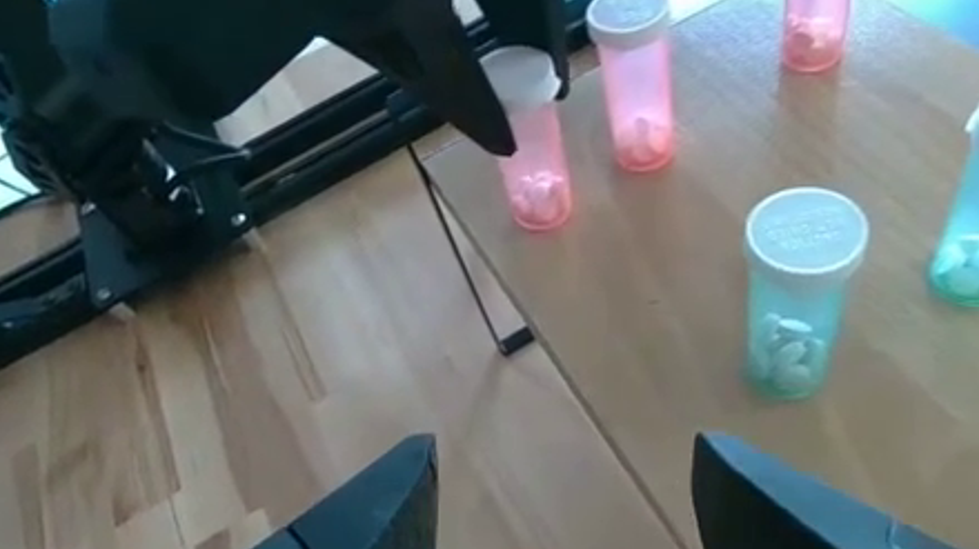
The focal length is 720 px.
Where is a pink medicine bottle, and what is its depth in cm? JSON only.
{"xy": [521, 72], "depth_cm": 23.0}
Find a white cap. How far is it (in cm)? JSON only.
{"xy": [630, 12], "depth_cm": 22.8}
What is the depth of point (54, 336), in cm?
51.7
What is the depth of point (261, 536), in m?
0.392
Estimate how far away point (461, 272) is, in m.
0.463
